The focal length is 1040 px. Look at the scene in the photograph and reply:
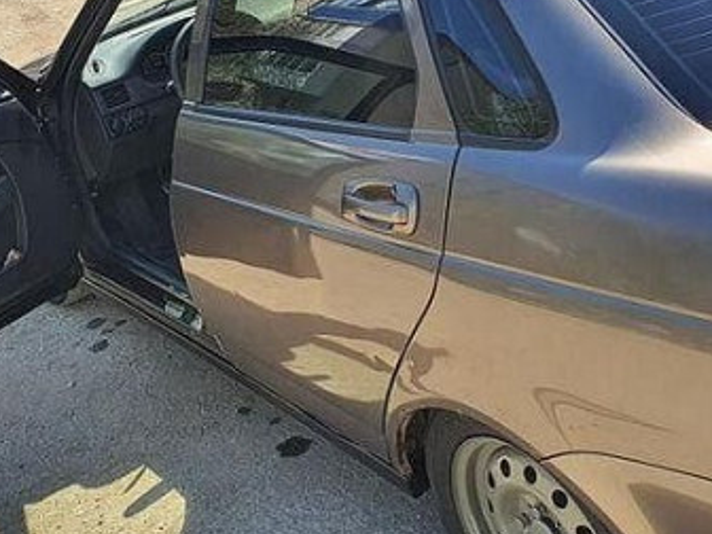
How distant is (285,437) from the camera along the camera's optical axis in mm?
3298

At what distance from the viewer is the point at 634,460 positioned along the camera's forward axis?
173cm

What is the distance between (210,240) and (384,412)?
73 cm

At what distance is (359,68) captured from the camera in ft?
7.35

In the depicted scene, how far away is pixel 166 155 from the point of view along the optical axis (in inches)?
151

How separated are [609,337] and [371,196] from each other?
0.63m

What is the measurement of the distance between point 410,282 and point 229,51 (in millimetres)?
950

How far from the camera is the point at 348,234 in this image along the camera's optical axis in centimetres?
221

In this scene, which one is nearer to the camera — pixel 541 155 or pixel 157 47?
pixel 541 155

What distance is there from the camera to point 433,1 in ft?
6.66

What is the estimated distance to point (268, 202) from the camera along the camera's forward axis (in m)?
2.45

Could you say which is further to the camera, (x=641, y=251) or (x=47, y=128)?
(x=47, y=128)

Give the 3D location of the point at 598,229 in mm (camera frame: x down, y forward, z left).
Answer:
(-60, 1675, -386)

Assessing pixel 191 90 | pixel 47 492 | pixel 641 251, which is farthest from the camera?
pixel 47 492

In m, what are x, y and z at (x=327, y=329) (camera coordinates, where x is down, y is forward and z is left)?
(0.14, 2.39, 0.07)

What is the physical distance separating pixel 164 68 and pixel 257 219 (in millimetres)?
1534

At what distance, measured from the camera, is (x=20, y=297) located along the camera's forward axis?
3335mm

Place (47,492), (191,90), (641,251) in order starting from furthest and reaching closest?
1. (47,492)
2. (191,90)
3. (641,251)

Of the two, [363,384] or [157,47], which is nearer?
[363,384]

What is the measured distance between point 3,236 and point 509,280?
2.02 metres

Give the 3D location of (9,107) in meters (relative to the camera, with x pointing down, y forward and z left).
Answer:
(-0.53, 3.37, 1.15)

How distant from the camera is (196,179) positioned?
275 cm

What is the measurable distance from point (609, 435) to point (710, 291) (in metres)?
0.33
